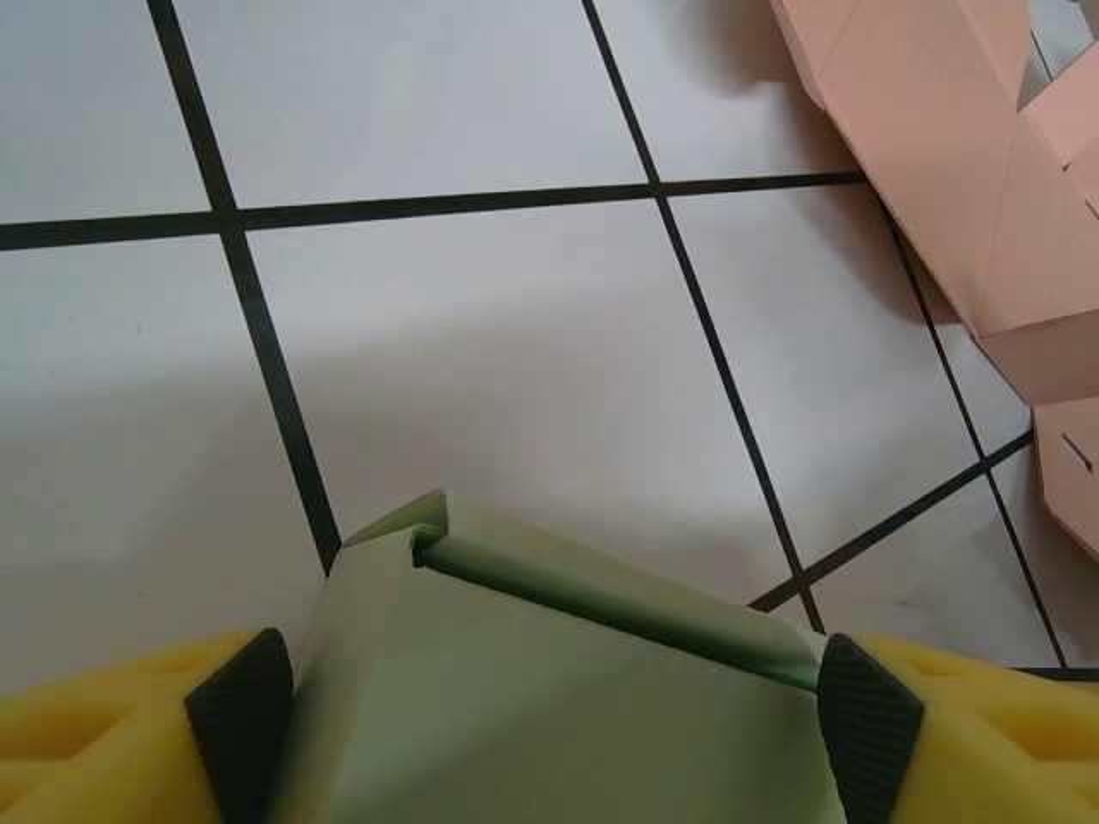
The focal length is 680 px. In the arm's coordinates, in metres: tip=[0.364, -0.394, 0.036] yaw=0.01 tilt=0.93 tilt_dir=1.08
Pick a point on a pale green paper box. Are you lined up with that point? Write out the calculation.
Pale green paper box: at (567, 704)
Spot straight below the gripper: (556, 663)
Error right in the image ~ -0.008 m
Error up in the image ~ -0.004 m
Image right, in the arm's axes = (cos(yaw), sin(yaw)) = (cos(0.01), sin(0.01)) = (1.000, 0.010)
Image up, in the arm's axes = (-sin(yaw), cos(yaw)) = (-0.010, 1.000)
Move = error right * image right + error up * image up = -0.008 * (1.000, 0.010) + (-0.004) * (-0.010, 1.000) = (-0.008, -0.004) m
Goal = tip + move = (0.364, -0.394) + (-0.008, -0.004) = (0.356, -0.398) m
Length of the move = sqrt((-0.008)**2 + (-0.004)**2) = 0.009 m
Lined up (within 0.02 m)? 0.009 < 0.02, so yes
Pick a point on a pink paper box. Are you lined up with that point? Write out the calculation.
Pink paper box: at (962, 155)
Spot straight below the gripper: (556, 663)
Error right in the image ~ 0.188 m
Error up in the image ~ 0.175 m
Image right, in the arm's axes = (cos(yaw), sin(yaw)) = (cos(0.01), sin(0.01)) = (1.000, 0.010)
Image up, in the arm's axes = (-sin(yaw), cos(yaw)) = (-0.010, 1.000)
Move = error right * image right + error up * image up = 0.188 * (1.000, 0.010) + 0.175 * (-0.010, 1.000) = (0.186, 0.177) m
Goal = tip + move = (0.364, -0.394) + (0.186, 0.177) = (0.550, -0.217) m
Length of the move = sqrt(0.186**2 + 0.177**2) = 0.257 m
Lined up (within 0.02 m)? 0.257 >= 0.02, so no
